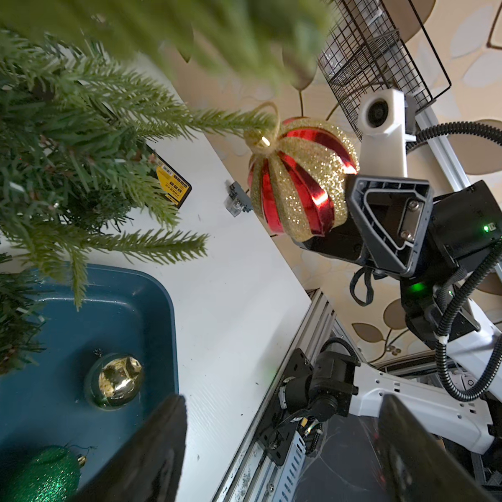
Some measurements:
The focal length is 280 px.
If a curtain were drawn across the photo starting from the right edge, would the shiny gold ball at (113, 382) be hidden before the centre is?
no
Would the glittery green ball at (46, 482) mostly fit inside a crop of the image's right half?
no
To move the glittery green ball at (46, 482) toward the frame edge it is already nearest, should the wrist yaw right or left?
right
After mirroring the image left-to-right, which would appear higher, the glittery green ball at (46, 482) or the shiny gold ball at (113, 382)?
the shiny gold ball
